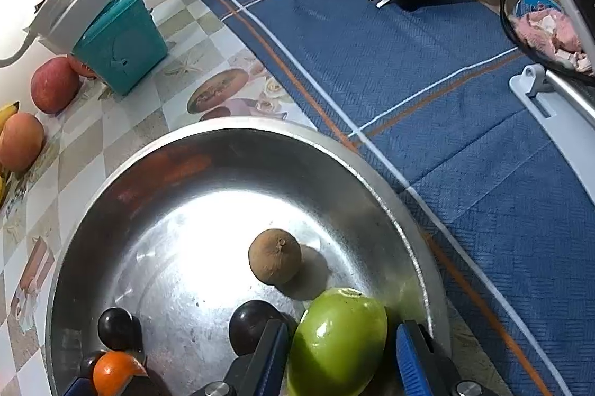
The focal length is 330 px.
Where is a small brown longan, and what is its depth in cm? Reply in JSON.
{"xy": [275, 256], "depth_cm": 14.4}
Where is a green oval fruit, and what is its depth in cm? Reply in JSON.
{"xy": [339, 337], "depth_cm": 11.4}
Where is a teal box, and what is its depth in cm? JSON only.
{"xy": [122, 46], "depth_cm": 20.3}
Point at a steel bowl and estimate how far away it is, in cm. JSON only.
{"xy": [160, 243], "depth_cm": 18.1}
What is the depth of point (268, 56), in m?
0.22
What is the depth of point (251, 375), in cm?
8.5
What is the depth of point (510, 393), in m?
0.13
